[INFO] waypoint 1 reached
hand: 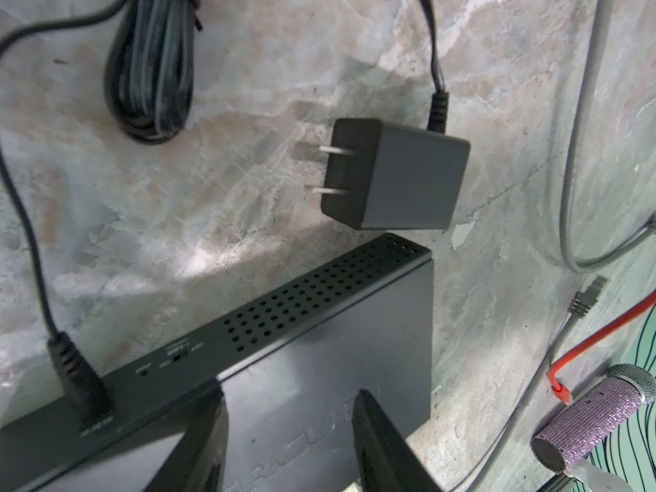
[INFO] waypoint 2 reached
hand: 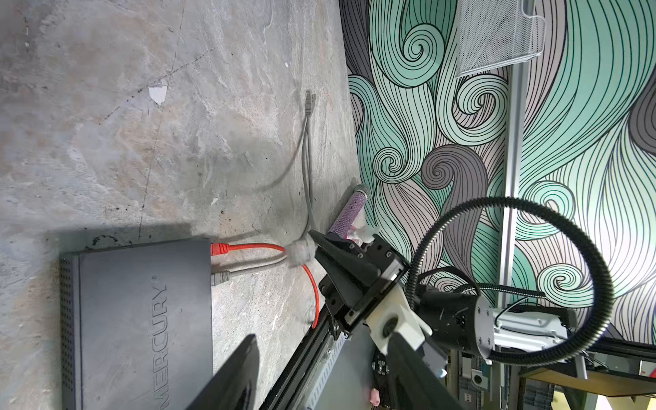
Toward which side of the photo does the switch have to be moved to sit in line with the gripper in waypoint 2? Right
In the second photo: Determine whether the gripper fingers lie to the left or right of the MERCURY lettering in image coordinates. Right
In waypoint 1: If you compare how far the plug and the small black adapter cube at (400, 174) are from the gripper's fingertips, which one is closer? The plug
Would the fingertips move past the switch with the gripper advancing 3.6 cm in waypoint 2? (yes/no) No
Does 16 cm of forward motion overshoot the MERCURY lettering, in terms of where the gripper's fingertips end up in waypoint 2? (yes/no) Yes
